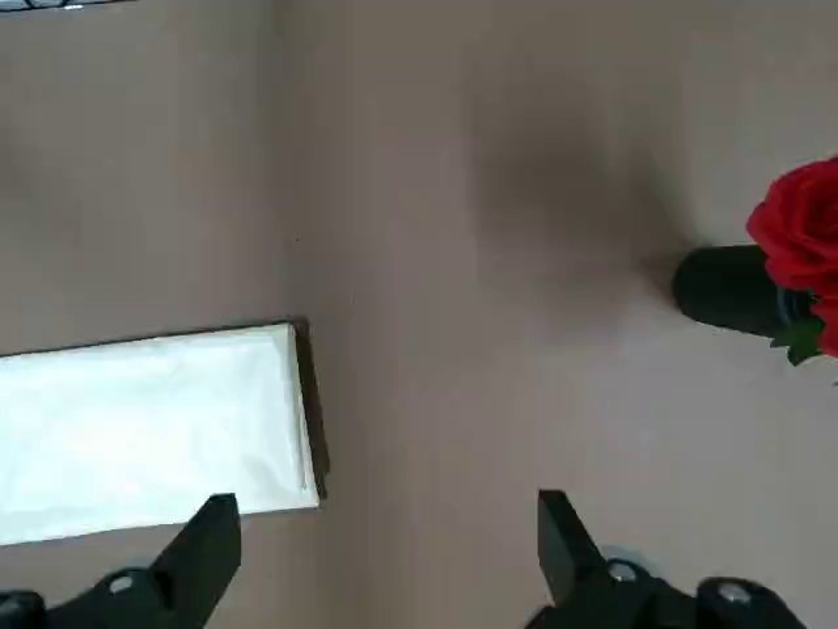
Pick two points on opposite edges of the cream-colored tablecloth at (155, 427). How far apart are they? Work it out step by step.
Actual size ≈ 24.4 cm
Edge pixels: (144, 338), (167, 523)
Size in pixels = √((167 - 144)² + (523 - 338)²) = 186 px
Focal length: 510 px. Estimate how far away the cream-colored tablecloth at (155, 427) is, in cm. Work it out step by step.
Distance = focal length × actual size / size in pixels = 510 × 24.4 / 186 = 66.9 cm
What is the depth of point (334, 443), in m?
0.650
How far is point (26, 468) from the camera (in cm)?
64.7
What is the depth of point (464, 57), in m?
0.598
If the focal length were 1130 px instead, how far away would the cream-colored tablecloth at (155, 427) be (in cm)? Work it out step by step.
Distance = focal length × actual size / size in pixels = 1130 × 24.4 / 186 = 148.2 cm
